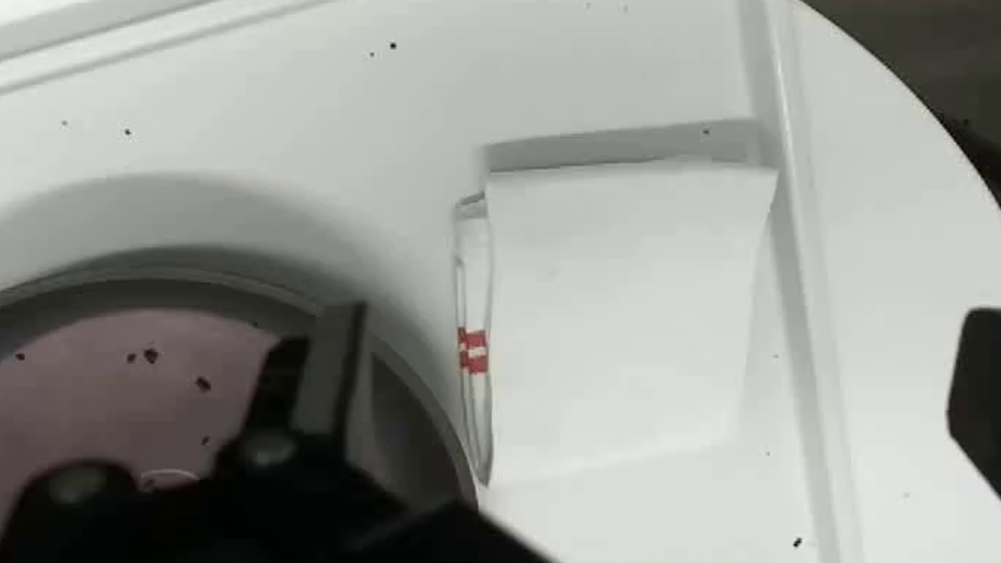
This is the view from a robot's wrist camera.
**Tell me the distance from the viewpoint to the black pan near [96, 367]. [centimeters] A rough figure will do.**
The camera is 52 centimeters from the black pan near [96, 367].

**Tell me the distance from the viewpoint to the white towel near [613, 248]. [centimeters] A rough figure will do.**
The camera is 54 centimeters from the white towel near [613, 248].

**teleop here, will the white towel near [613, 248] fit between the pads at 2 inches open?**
no

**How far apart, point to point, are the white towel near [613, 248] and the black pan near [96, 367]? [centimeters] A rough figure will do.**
Around 26 centimeters.

